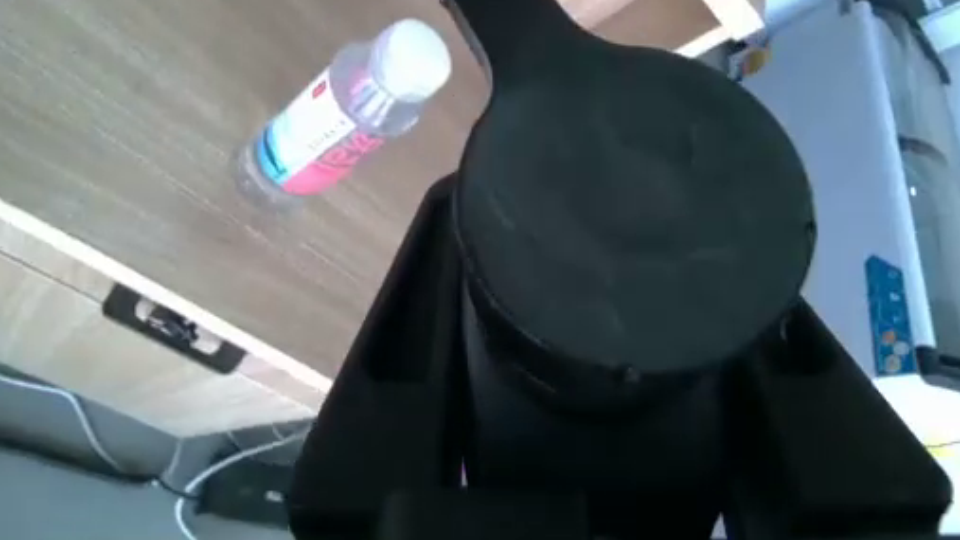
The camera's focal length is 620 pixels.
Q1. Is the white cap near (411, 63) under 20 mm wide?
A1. no

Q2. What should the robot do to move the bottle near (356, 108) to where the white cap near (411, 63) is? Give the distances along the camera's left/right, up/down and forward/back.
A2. right by 32 mm, up by 19 mm and back by 17 mm

